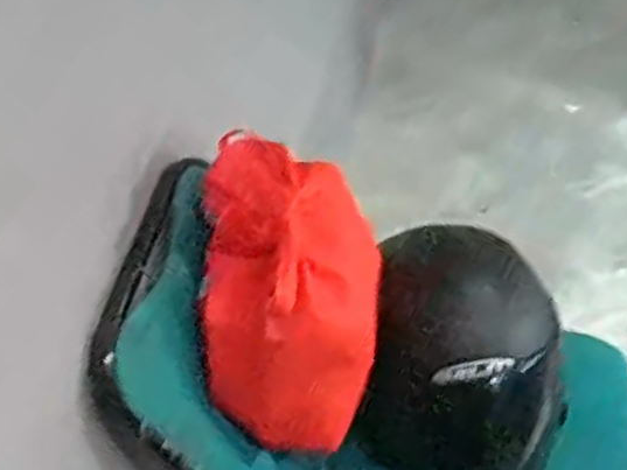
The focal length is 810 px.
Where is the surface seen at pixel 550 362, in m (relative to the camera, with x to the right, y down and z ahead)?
(0.301, 0.162, 1.033)

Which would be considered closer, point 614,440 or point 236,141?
point 236,141

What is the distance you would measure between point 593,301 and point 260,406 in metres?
1.142

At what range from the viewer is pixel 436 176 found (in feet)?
6.210

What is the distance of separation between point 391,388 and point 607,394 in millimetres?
291

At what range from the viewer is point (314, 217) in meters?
0.859

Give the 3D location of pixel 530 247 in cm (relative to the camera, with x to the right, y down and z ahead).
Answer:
(49.0, 2.9, 183.3)

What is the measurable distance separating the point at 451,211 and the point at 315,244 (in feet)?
3.668

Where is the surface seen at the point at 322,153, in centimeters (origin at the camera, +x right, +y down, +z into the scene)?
(2.2, -18.9, 187.4)

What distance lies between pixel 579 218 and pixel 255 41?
82.4 cm

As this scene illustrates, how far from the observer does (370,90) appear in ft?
6.140

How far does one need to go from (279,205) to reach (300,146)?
103.7 cm

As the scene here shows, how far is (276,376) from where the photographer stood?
0.889 m

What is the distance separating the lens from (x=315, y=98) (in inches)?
71.76

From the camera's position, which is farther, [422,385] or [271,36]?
[271,36]

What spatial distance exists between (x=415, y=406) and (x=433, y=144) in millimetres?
955

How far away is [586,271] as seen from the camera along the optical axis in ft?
5.922

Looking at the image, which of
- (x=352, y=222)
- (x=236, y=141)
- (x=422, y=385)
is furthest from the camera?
(x=422, y=385)

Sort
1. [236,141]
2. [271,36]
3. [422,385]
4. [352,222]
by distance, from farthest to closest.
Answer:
[271,36]
[422,385]
[352,222]
[236,141]

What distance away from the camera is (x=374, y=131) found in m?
1.872

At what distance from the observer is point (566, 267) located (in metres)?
1.814

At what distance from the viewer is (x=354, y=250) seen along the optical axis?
923 millimetres

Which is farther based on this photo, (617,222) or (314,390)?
(617,222)
